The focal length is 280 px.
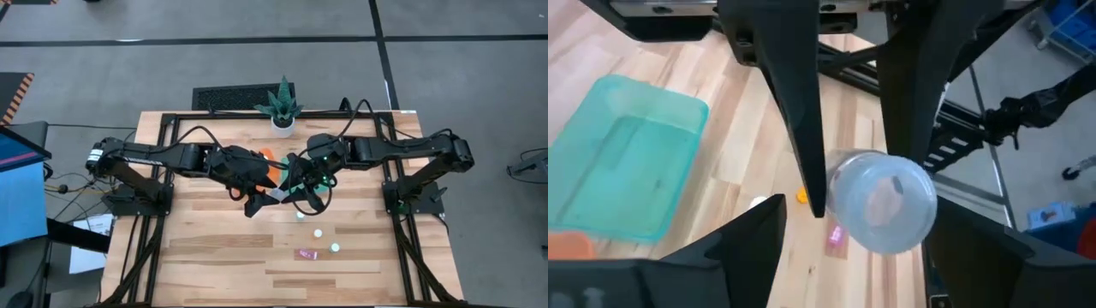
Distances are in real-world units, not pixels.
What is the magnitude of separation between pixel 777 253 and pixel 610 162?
1.187 ft

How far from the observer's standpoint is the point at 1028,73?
3.11 meters

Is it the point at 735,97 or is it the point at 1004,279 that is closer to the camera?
the point at 1004,279

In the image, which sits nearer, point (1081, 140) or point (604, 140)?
point (604, 140)

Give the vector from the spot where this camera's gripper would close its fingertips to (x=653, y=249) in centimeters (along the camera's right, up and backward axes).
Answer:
(-21.2, -9.0, -21.5)

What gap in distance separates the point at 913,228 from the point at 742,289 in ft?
0.17

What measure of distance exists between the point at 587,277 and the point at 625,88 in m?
0.40

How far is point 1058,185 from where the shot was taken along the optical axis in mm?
2270

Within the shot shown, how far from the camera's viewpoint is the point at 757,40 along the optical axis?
0.08 m

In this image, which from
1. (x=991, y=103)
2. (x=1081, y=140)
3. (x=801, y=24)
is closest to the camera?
(x=801, y=24)

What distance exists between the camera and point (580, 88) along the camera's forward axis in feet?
1.24

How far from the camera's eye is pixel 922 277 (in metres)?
0.46

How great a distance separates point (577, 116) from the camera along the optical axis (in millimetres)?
298

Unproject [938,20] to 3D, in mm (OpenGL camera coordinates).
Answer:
(40, 48, -98)

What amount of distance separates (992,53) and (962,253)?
360.0 cm

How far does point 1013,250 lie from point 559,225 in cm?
41.2

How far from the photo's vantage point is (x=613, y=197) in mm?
332

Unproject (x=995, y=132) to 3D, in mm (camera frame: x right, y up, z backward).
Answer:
(442, 64, -712)

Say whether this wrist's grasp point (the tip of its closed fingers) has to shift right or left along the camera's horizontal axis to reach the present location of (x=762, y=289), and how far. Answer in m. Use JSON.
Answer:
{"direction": "left", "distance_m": 0.028}

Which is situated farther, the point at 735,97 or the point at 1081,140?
the point at 1081,140

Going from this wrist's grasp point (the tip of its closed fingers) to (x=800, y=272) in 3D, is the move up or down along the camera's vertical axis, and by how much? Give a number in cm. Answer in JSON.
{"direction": "down", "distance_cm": 14.1}

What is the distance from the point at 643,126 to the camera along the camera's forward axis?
388mm

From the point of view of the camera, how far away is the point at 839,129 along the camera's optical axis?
540 mm

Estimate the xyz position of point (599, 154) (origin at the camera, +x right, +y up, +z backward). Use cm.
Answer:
(-28.5, 0.2, -34.8)

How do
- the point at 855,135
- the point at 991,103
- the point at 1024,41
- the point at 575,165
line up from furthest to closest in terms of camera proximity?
the point at 1024,41, the point at 991,103, the point at 855,135, the point at 575,165

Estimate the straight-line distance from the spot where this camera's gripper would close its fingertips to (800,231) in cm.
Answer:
31.6

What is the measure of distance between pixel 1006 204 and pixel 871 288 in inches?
78.17
